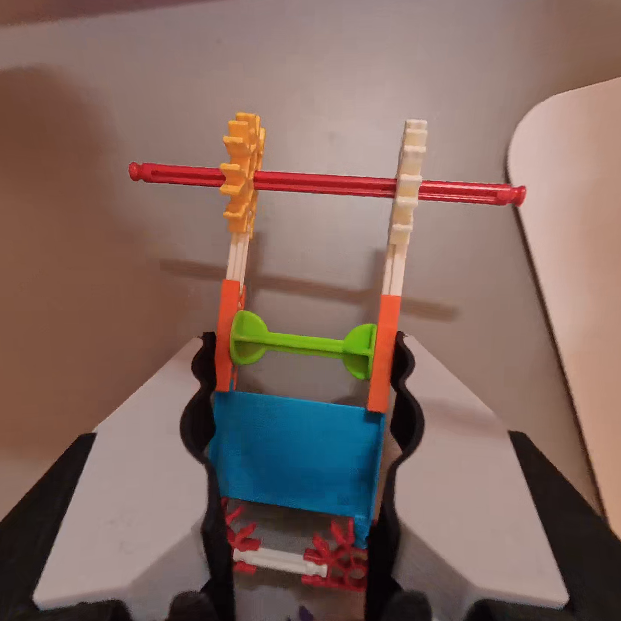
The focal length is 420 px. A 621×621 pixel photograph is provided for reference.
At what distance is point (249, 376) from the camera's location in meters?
0.178

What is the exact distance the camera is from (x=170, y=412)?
0.092 m

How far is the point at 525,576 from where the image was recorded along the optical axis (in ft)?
0.191

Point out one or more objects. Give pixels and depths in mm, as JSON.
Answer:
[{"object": "yellow connector", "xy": [243, 171], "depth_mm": 138}, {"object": "cream connector", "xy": [408, 179], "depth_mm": 134}, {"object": "green rod", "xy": [302, 345], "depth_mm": 140}, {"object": "red cross rod", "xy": [324, 182], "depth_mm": 145}]

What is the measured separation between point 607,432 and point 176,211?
0.664ft

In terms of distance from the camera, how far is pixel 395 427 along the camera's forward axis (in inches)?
4.27

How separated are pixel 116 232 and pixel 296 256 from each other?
81 millimetres

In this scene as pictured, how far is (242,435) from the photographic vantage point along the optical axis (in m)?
0.142

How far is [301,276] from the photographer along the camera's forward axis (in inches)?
7.32

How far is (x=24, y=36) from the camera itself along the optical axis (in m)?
0.211

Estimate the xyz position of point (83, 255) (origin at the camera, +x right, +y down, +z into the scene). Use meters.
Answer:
(-0.100, -0.022, 0.190)

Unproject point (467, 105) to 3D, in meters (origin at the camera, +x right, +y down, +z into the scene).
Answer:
(0.067, -0.085, 0.199)

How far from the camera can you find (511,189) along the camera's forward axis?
138mm
